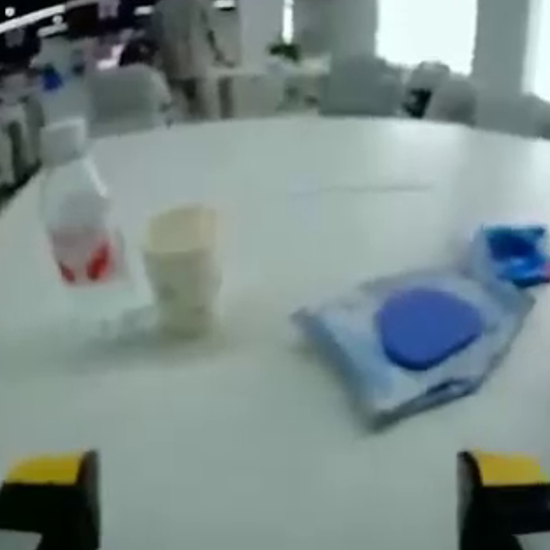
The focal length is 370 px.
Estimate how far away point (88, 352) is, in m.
0.277
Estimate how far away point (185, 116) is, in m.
2.392
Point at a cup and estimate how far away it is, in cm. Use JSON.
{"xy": [183, 264], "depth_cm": 25.5}
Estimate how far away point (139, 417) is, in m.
0.232
